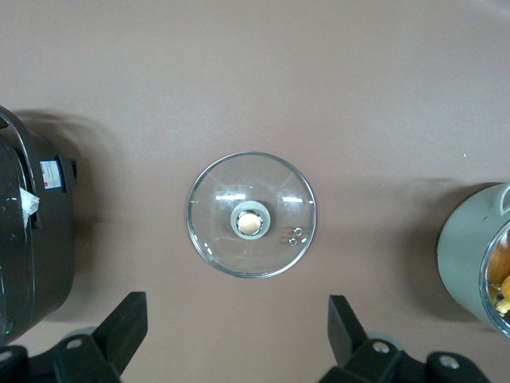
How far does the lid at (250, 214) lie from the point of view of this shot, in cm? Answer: I'd estimate 52.2 cm.
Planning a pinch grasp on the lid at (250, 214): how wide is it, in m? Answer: It measures about 0.241 m.
